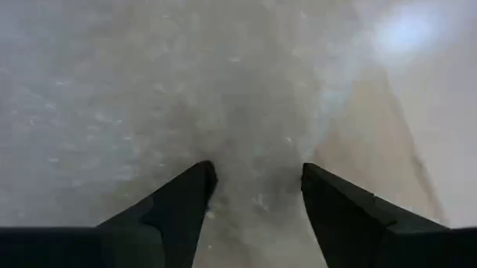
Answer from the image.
**Question:** Please estimate the fingertips' distance from the wrap located at (246, 110).
A. 3.0 centimetres
B. 6.1 centimetres
**Answer:** A. 3.0 centimetres

